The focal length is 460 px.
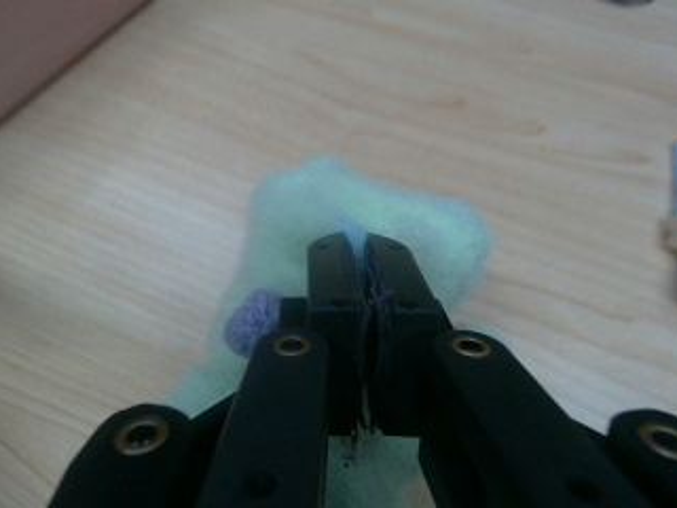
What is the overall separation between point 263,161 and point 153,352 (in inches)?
3.94

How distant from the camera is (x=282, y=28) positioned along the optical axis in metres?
0.27

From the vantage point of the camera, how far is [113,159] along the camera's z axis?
0.21m

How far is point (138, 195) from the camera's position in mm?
199

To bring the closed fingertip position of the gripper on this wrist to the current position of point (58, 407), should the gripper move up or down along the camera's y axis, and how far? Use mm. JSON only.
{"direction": "down", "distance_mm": 46}

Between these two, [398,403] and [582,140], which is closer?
[398,403]

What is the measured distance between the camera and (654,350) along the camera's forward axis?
0.18m

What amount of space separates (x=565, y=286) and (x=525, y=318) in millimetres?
25

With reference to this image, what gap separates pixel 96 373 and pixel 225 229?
0.07 metres

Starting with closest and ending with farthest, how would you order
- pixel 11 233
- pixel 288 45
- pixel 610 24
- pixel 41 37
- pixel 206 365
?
pixel 206 365 < pixel 11 233 < pixel 41 37 < pixel 288 45 < pixel 610 24

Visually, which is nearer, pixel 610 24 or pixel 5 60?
pixel 5 60

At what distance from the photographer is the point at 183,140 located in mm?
219

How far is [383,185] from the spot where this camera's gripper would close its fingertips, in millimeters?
109

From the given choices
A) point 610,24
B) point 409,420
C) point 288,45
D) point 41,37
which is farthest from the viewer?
point 610,24

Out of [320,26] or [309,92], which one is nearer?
[309,92]

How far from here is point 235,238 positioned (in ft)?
0.63

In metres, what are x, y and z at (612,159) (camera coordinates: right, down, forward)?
(0.133, -0.046, 0.233)

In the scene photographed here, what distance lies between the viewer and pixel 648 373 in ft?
0.57

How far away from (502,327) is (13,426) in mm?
176

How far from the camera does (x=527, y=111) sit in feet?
0.81

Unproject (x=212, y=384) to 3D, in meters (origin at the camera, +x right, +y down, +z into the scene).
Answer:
(-0.041, 0.043, 0.148)

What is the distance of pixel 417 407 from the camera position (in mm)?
76

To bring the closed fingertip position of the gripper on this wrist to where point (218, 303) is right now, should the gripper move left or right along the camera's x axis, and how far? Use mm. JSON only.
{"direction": "left", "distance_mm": 47}

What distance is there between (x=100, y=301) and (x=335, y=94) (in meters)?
0.16

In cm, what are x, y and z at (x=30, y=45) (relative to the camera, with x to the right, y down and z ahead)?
(-14.9, -10.1, 21.1)

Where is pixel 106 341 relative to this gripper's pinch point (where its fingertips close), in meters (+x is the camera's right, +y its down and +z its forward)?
(-0.086, 0.026, 0.050)

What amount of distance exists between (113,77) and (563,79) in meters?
0.25
